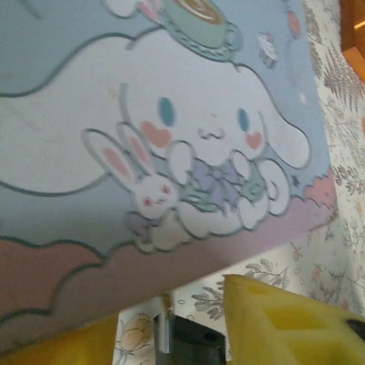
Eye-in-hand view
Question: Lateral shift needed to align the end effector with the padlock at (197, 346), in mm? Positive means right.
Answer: 11

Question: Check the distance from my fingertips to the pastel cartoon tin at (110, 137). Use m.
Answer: 0.054

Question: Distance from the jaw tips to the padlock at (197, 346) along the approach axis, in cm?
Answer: 0.6

